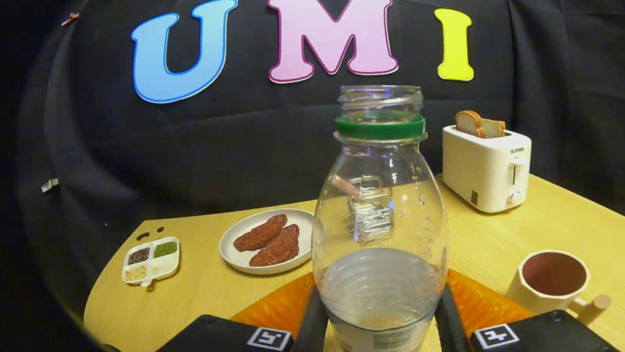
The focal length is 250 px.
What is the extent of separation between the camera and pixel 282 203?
2.218 feet

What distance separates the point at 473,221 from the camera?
0.397 meters

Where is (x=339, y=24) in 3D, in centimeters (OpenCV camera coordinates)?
(4.0, -45.8, 55.7)

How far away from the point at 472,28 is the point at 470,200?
2.462ft

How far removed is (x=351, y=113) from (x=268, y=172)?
1.894 feet

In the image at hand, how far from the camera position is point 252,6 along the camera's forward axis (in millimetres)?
508

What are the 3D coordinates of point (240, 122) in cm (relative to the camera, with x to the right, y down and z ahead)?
(-18.3, -14.6, 59.7)

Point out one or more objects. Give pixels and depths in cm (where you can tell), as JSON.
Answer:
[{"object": "clear plastic bottle", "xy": [378, 228]}, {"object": "white toaster", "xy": [487, 168], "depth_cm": 37.5}, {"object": "white plate", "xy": [236, 257], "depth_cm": 41.9}, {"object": "pinkish cup", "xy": [553, 278], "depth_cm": 14.4}, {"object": "orange coaster", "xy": [482, 305], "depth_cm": 7.8}]

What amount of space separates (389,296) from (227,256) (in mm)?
379

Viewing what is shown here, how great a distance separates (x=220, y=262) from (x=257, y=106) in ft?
1.330

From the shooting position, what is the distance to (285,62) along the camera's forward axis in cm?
57.0

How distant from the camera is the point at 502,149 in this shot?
34.5 centimetres

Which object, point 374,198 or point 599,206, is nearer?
point 374,198

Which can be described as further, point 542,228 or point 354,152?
point 542,228

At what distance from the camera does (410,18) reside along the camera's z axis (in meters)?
0.583

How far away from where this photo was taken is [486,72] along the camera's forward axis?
2.271ft

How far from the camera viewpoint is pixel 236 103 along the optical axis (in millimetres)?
582

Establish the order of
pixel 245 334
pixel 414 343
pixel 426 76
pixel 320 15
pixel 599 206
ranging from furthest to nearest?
pixel 426 76 → pixel 320 15 → pixel 599 206 → pixel 414 343 → pixel 245 334
